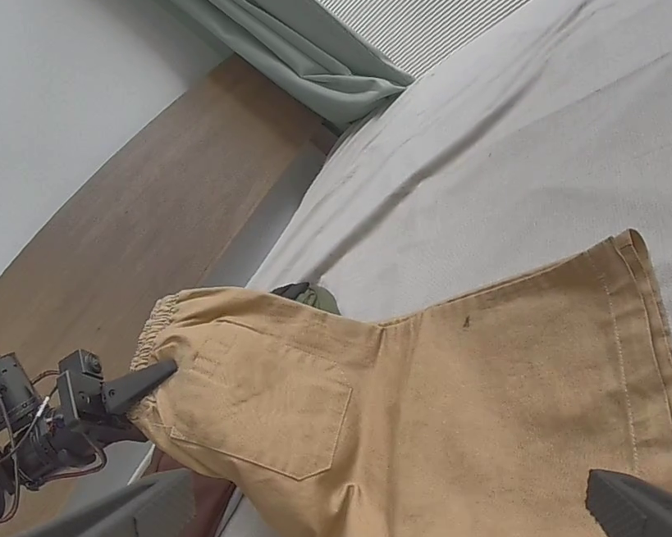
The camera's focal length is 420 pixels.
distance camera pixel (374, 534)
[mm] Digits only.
254

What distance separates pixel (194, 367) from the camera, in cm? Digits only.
33.9

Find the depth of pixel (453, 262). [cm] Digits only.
41.2

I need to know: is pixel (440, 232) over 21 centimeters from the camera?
yep

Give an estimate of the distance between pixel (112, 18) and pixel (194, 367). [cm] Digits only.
134.4

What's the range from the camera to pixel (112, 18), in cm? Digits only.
116.4

